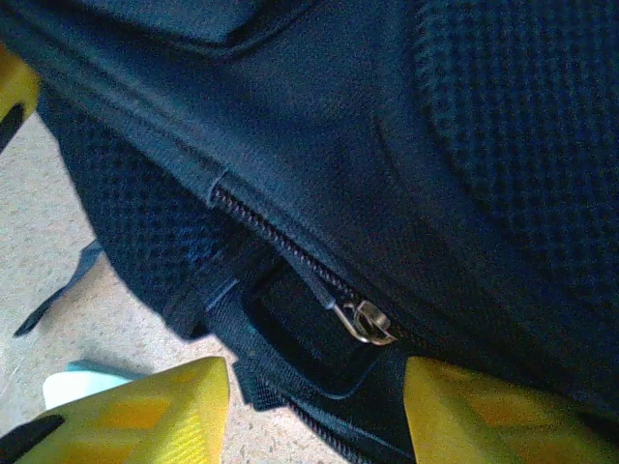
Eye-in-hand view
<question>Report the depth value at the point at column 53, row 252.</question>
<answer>I'd estimate 30.4 cm.</answer>
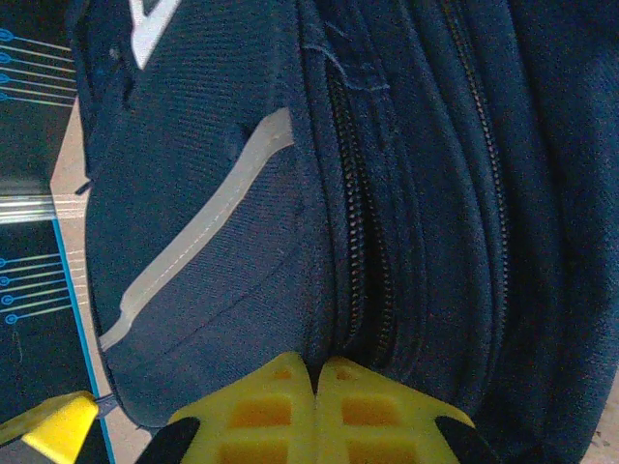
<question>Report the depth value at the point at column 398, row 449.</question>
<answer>I'd estimate 5.8 cm.</answer>
